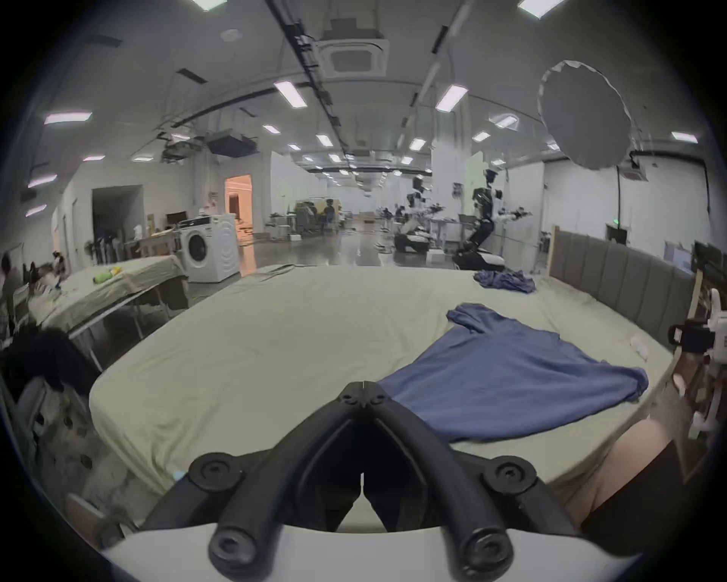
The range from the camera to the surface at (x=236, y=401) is 0.29 m.
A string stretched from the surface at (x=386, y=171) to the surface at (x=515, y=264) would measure 5.94 m.
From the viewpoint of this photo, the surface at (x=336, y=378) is 0.37 m away.
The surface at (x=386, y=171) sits 7.09 m from the camera.
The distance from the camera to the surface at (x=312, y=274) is 1.03 m.
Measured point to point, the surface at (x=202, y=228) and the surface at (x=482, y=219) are 3.63 m apart.
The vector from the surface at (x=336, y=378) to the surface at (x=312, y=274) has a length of 0.73 m.
